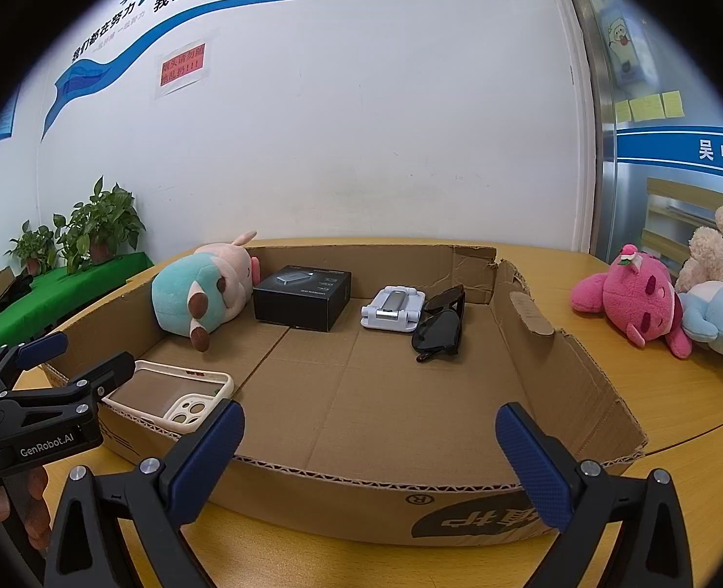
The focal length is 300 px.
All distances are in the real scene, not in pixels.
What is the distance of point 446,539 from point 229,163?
1.074 m

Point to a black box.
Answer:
(303, 298)

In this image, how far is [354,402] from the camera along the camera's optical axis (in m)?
0.231

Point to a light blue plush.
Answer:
[722, 317]

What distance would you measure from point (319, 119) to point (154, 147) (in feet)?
2.304

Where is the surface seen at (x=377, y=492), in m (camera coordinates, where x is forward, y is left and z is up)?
(0.089, -0.005, -0.070)

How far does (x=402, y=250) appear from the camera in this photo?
413 millimetres

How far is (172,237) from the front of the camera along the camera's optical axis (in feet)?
3.297

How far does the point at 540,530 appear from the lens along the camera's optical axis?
0.321 ft

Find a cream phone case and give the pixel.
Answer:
(172, 397)

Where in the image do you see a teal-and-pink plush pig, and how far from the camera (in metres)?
(201, 293), 0.275 metres

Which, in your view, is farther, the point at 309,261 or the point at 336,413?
the point at 309,261

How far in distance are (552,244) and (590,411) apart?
2.895 ft

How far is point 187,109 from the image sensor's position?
0.809 m

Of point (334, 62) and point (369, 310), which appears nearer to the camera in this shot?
point (369, 310)

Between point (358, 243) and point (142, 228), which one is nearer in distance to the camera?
point (358, 243)

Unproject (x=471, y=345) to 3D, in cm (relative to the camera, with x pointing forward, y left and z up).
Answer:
(30.4, -11.9, -5.5)

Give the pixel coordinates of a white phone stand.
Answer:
[393,310]

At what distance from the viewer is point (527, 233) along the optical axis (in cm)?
82.9

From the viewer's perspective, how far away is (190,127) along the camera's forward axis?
0.837 meters

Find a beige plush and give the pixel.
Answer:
(717, 249)

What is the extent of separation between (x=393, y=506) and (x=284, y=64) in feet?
3.532

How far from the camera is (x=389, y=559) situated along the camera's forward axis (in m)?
0.112
